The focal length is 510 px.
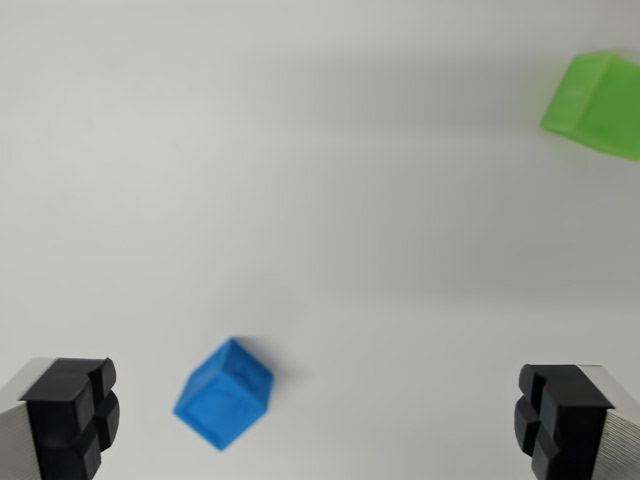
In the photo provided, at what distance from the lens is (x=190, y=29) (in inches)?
14.69

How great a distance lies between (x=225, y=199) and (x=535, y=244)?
10.06 inches

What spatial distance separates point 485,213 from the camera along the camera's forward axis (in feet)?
1.346

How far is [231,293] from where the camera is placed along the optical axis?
43.1cm

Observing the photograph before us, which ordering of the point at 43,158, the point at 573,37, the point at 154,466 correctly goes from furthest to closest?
the point at 154,466, the point at 43,158, the point at 573,37

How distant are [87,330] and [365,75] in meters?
0.316

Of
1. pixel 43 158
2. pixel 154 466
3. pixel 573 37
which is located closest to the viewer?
pixel 573 37

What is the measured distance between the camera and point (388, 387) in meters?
0.455

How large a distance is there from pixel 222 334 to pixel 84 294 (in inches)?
4.73

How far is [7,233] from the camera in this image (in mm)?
416

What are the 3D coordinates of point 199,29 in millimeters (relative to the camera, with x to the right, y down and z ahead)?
(-94, -156, 373)

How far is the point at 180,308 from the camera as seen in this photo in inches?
17.14

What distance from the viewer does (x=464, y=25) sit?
0.371 m

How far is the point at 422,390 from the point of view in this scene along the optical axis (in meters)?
0.456

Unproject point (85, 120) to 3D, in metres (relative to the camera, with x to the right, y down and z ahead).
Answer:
(-0.186, -0.093, 0.391)

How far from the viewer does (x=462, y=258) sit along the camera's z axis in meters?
0.421

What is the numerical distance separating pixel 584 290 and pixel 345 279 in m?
0.201

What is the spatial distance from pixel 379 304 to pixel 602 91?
22.7 cm

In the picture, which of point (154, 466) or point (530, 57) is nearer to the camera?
point (530, 57)

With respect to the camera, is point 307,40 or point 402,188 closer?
point 307,40

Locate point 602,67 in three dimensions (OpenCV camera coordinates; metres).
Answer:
(0.178, -0.113, 0.331)

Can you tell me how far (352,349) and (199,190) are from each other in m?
0.188

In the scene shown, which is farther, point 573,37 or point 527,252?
point 527,252
